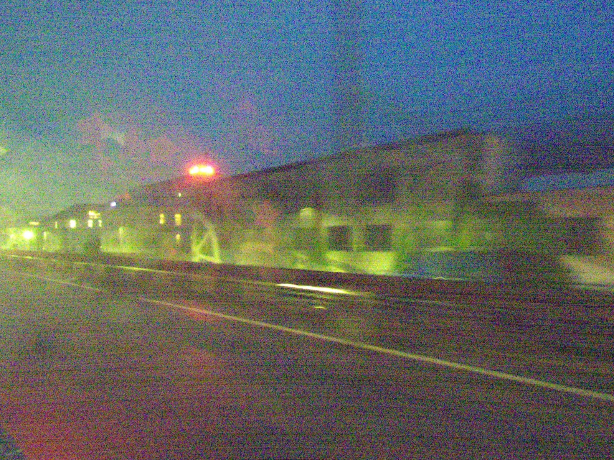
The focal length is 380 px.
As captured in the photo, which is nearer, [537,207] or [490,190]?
[537,207]

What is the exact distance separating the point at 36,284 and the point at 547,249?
30.4 meters

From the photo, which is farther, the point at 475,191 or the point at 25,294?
the point at 475,191

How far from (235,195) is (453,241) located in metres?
29.9

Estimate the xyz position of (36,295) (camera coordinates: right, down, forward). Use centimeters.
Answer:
(-688, 162, 937)

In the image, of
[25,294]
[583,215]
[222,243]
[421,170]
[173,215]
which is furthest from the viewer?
[173,215]

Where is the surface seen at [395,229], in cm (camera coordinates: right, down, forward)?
(809, -3, 3595)

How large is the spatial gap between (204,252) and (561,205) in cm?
4515

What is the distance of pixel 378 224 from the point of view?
1464 inches

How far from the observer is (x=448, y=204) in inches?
1285

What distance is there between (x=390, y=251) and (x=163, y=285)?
2831 centimetres

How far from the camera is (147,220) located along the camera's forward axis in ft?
237

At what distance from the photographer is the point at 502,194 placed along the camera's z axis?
29924 mm

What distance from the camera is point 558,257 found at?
90.7 feet

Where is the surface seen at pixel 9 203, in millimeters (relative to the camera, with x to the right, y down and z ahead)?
(-35723, -3096, 44146)

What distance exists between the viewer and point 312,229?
42634 mm

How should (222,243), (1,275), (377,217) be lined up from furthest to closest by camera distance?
(222,243)
(377,217)
(1,275)

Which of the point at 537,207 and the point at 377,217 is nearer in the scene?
the point at 537,207

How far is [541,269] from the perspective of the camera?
28.3 m

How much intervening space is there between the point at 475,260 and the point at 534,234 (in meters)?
4.71

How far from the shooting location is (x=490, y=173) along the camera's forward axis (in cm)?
3113

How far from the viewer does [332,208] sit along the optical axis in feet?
134

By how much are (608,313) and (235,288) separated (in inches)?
843
